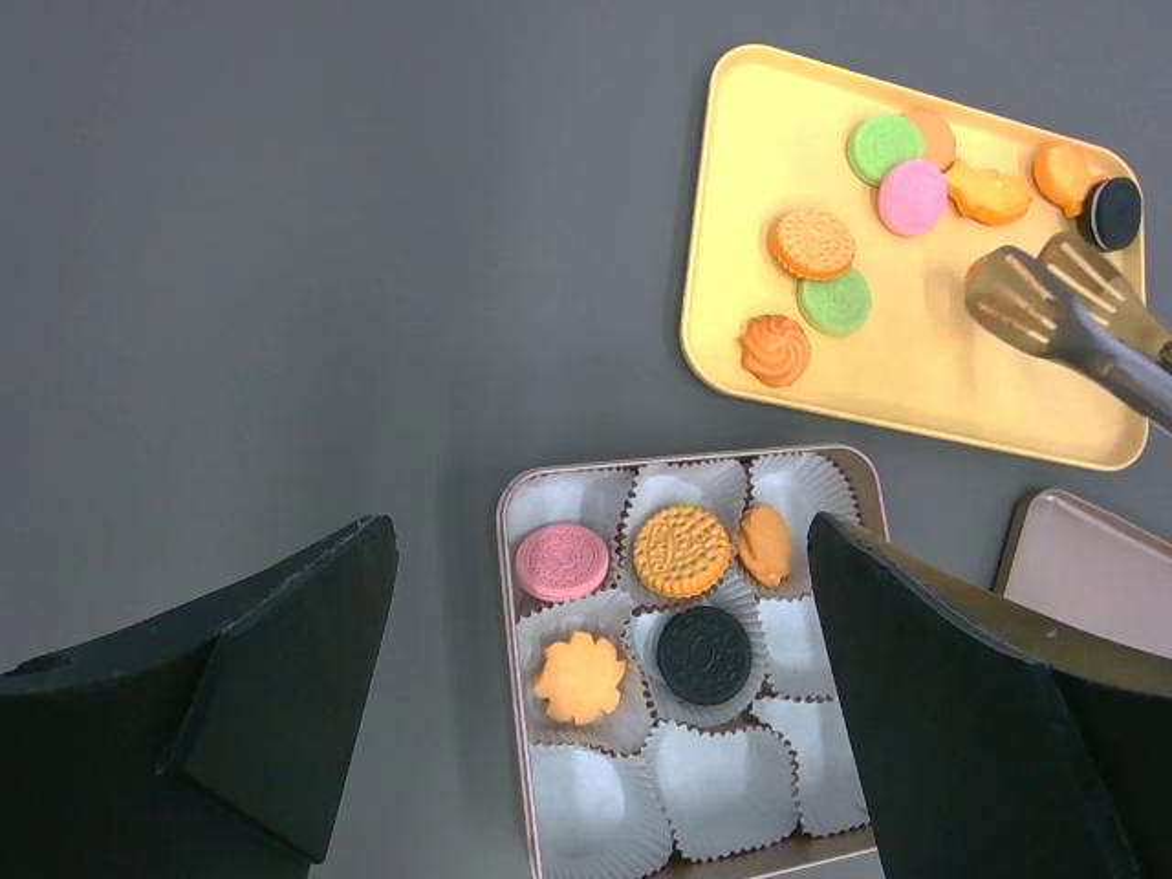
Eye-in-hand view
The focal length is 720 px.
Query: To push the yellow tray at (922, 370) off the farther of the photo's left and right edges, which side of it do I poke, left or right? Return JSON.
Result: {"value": "right"}
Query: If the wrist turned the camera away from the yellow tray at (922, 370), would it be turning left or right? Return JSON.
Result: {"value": "left"}
